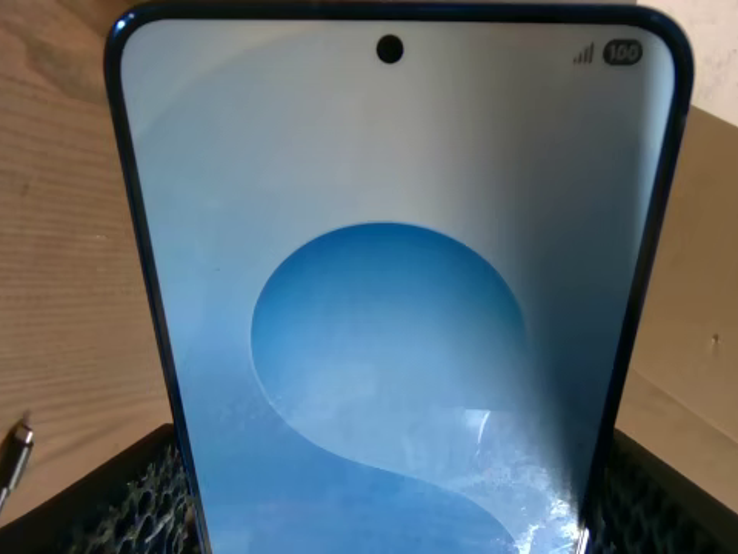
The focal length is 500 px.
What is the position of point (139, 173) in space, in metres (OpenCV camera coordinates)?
(-0.034, -0.015, 0.075)

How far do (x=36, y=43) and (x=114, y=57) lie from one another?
114mm

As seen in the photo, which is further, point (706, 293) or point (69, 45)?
point (706, 293)

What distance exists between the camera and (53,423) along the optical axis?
26.0cm

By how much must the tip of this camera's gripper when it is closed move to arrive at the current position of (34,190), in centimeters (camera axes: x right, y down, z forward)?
(-12.1, -6.4, 8.5)

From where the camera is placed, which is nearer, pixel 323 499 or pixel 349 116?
pixel 349 116

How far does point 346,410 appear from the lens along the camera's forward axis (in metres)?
0.087

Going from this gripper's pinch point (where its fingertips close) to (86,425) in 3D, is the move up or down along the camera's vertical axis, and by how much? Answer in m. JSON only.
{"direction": "down", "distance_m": 0.048}

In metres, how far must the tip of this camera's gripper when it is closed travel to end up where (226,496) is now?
0.032

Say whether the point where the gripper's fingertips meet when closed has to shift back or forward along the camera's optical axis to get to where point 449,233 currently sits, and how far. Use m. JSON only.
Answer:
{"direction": "back", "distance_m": 0.021}

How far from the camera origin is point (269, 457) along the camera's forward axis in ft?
0.302

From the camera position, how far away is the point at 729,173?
2.478 ft

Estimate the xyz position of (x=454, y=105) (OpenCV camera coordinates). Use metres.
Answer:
(0.012, -0.023, 0.067)

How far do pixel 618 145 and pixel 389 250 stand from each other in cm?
3.5

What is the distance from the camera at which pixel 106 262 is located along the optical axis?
8.85 inches

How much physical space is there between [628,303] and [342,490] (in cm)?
6.0

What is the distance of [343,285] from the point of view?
0.258 feet

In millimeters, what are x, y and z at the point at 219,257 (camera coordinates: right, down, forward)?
(-23, -3, 78)

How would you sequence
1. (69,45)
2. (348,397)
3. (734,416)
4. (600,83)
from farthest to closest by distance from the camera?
(734,416) > (69,45) > (348,397) > (600,83)

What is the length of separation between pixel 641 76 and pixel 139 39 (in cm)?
6.7

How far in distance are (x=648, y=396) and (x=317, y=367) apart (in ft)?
2.890

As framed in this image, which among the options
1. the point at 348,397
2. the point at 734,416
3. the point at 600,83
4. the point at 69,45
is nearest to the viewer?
the point at 600,83

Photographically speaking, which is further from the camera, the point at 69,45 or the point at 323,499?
the point at 69,45

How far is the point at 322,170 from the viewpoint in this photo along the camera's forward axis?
0.072m

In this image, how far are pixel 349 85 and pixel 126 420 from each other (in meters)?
0.305

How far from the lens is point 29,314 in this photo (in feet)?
0.689

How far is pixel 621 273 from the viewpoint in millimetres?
73
